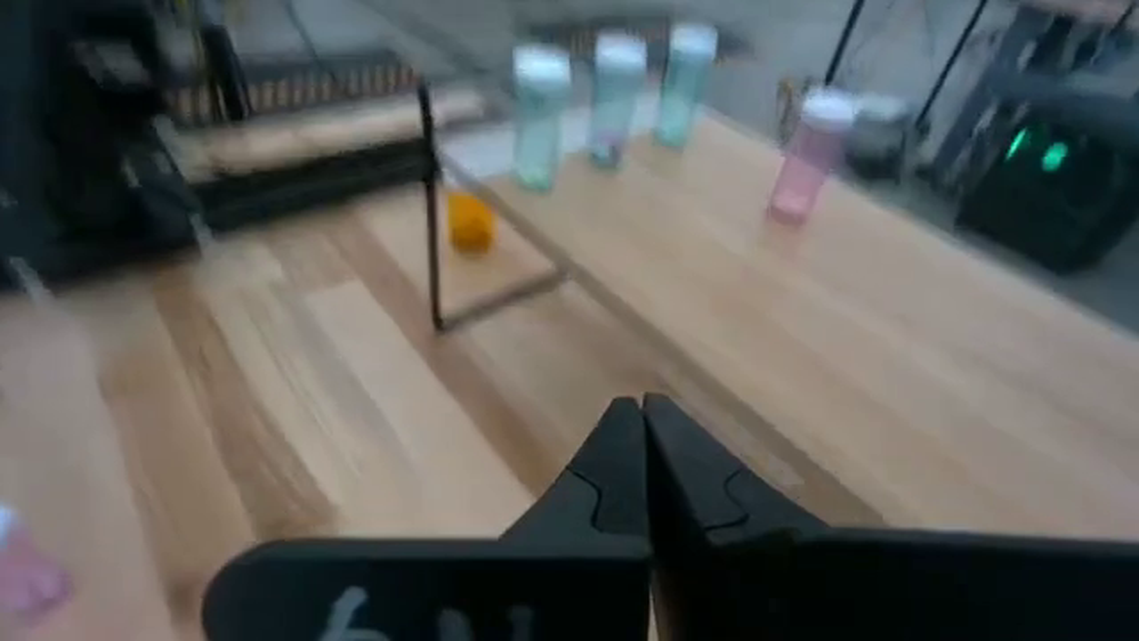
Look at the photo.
Prompt: I'm wondering whether the pink bottle at (x=812, y=154) is less wide than 1.1 centimeters. Return a boolean.
Response: false

Prompt: How far is the white cap at (x=694, y=38) to the pink bottle at (x=812, y=154) (cm)?
Response: 10.0

Prompt: What's the range from the camera to the pink bottle at (x=812, y=154) (cm)?
Response: 28.8

